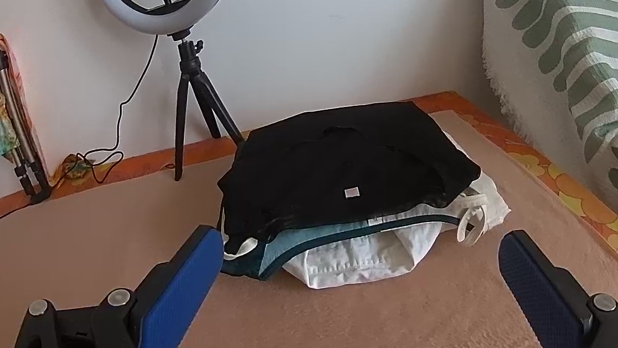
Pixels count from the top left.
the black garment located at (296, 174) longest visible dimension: 24.9 cm
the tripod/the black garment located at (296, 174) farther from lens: the tripod
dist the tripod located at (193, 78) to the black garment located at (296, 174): 23.9 cm
